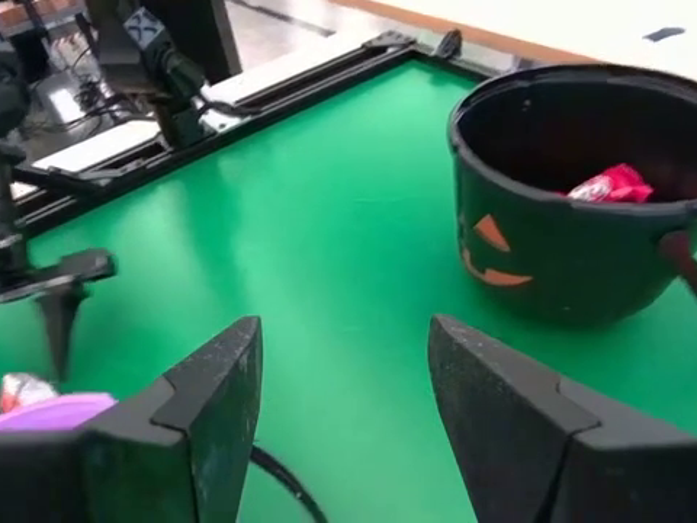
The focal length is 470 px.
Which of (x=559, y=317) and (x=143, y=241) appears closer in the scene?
(x=559, y=317)

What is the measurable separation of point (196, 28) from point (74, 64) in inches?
41.53

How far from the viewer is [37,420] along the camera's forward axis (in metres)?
0.210

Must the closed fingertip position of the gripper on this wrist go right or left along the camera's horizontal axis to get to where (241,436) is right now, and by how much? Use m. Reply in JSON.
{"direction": "left", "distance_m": 0.019}

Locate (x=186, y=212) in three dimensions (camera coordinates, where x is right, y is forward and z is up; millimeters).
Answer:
(-184, 520, 55)

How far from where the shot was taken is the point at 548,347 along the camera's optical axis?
35.8 centimetres

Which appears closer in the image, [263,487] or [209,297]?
[263,487]

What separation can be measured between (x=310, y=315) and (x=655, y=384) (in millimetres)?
248

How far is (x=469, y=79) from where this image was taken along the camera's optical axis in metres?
0.653

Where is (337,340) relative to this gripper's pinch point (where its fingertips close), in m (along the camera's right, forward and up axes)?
(-0.009, 0.269, -0.045)

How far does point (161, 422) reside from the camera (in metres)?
0.059

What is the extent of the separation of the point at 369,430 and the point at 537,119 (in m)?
0.277

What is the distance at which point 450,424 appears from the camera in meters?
0.096

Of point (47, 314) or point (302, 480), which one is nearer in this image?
point (302, 480)

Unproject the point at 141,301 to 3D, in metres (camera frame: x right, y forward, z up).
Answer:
(-0.197, 0.431, -0.038)

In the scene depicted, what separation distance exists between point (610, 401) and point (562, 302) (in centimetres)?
28.0

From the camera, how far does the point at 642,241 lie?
0.272 m

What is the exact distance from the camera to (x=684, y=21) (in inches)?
25.18

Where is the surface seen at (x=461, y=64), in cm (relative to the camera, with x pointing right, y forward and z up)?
(15.4, 66.4, 27.2)

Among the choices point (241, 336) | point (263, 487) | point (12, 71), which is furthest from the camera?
point (12, 71)

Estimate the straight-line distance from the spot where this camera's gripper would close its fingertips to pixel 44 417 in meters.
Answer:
0.184

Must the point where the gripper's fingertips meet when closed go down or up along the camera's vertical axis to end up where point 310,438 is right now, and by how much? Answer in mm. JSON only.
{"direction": "down", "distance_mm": 104}

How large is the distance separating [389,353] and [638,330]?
179 millimetres

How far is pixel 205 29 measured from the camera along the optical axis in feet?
7.551

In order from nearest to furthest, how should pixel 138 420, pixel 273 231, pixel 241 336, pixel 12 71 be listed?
pixel 138 420 → pixel 241 336 → pixel 12 71 → pixel 273 231

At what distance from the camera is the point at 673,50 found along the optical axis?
59.2 cm

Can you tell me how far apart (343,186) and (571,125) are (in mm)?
225
